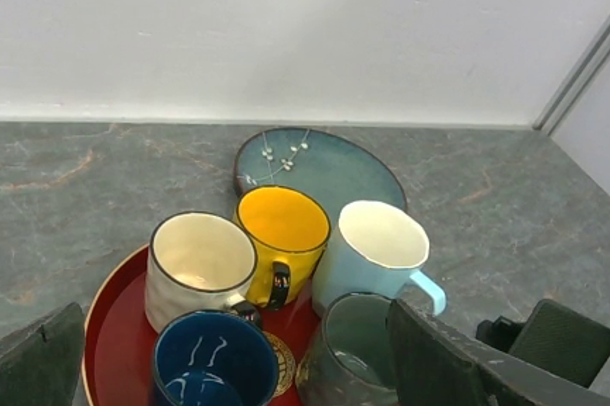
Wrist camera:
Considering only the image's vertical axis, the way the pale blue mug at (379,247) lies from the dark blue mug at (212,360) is up.
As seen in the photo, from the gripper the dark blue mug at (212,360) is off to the left.
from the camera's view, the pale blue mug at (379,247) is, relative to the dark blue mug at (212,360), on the right.
